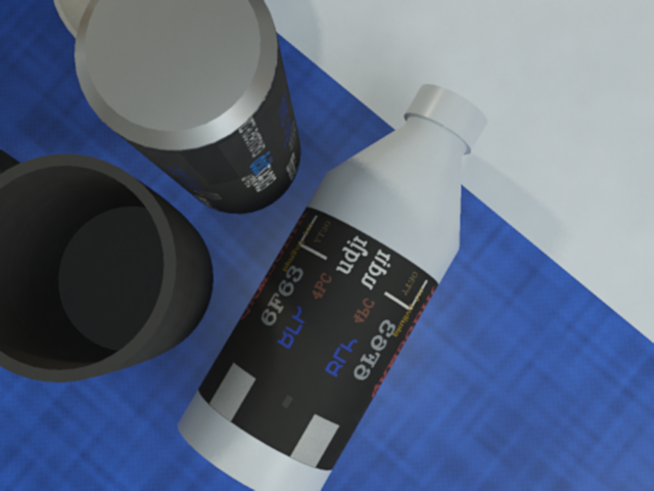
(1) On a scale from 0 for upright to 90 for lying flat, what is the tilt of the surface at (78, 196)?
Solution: 1 deg
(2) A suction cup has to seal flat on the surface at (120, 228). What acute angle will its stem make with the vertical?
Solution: 0 deg
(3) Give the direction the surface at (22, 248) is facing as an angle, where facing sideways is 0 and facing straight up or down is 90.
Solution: 1 deg
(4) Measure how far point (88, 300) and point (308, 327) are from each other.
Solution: 11 cm
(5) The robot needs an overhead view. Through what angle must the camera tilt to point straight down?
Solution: 5 deg
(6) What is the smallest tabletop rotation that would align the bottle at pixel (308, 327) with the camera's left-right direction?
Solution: 60 deg
